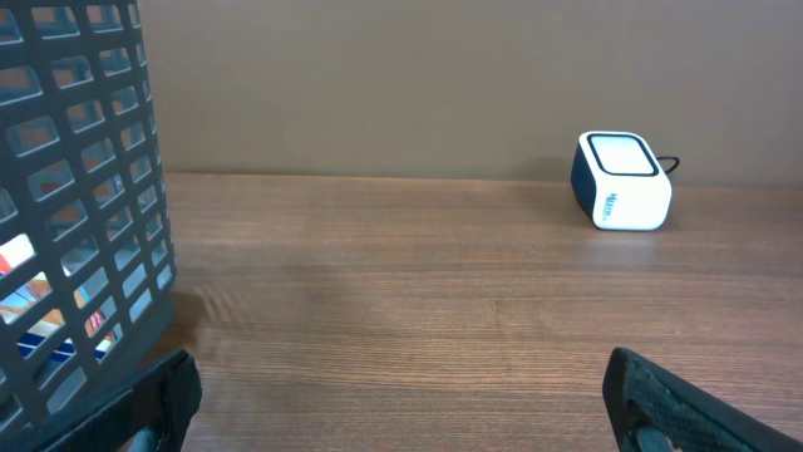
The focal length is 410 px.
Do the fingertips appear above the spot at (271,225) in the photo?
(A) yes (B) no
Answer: (B) no
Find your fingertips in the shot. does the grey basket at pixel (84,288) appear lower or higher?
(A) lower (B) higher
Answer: (B) higher
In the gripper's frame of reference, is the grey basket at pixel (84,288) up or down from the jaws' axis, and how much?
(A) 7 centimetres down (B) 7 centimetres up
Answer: (A) 7 centimetres down
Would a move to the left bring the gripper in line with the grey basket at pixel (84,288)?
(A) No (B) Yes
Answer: (B) Yes
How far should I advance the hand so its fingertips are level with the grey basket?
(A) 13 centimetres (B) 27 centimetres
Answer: (A) 13 centimetres
